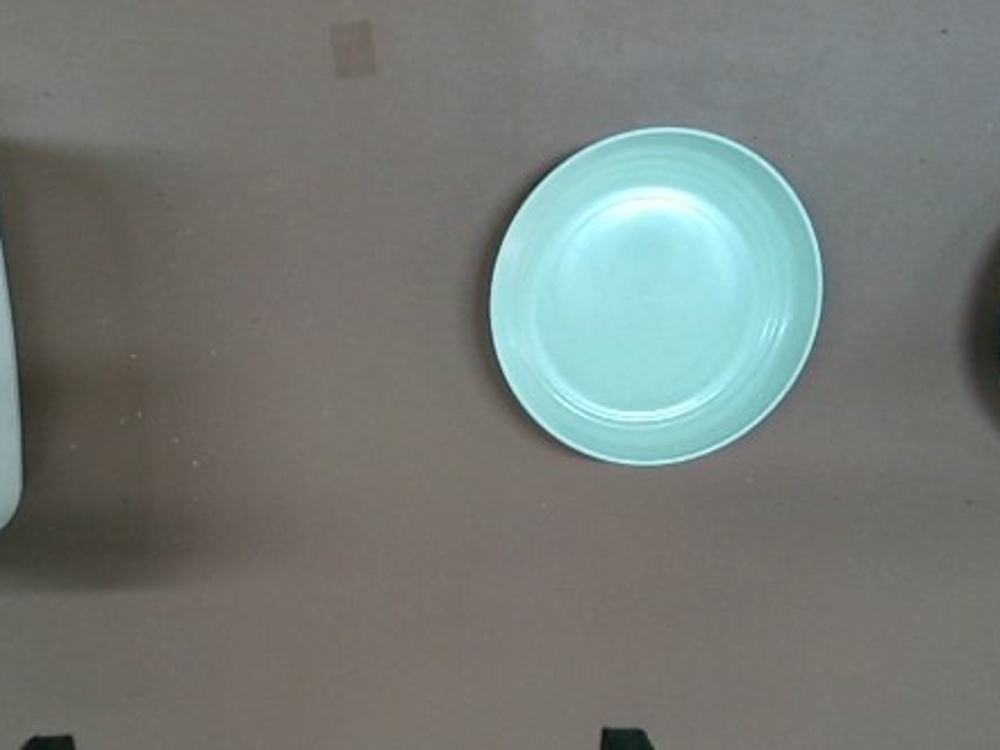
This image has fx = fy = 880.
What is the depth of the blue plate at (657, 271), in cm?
52.5
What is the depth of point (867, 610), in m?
0.59
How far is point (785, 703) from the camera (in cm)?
60.7
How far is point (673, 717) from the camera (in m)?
0.61
